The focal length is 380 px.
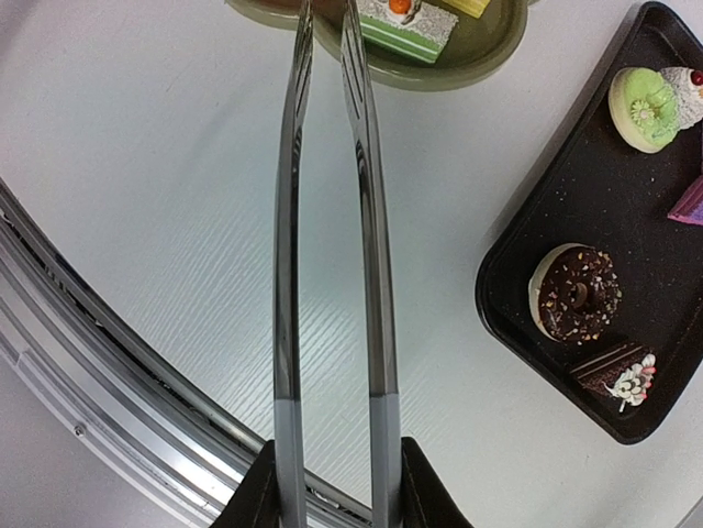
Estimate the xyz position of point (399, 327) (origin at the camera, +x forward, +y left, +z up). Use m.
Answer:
(0.247, -0.037, -0.042)

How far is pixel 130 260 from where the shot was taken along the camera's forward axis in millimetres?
246

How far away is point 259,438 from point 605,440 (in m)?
0.298

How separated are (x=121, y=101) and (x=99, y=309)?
0.161 meters

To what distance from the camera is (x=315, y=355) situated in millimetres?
250

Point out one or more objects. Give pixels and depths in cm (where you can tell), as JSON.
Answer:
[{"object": "layered slice", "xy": [409, 24], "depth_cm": 20.2}, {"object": "green cake", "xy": [643, 103], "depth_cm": 19.5}, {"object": "chocolate ring", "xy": [575, 292]}, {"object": "lowest tier", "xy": [483, 55], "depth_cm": 22.0}, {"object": "tray", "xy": [515, 253], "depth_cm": 24.1}]

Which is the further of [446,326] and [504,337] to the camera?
[446,326]

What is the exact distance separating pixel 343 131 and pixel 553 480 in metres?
0.332

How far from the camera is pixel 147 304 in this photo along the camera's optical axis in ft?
0.816

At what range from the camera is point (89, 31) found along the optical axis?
0.227 m

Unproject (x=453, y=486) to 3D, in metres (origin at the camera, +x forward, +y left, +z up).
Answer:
(0.260, -0.088, -0.179)

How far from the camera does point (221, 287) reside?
0.246 metres

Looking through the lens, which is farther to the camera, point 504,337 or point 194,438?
point 194,438

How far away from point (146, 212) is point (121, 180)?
34mm

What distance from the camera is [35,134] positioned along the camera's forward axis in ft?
0.775

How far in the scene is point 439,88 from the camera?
0.742 ft

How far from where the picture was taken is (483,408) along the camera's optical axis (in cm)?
25.3
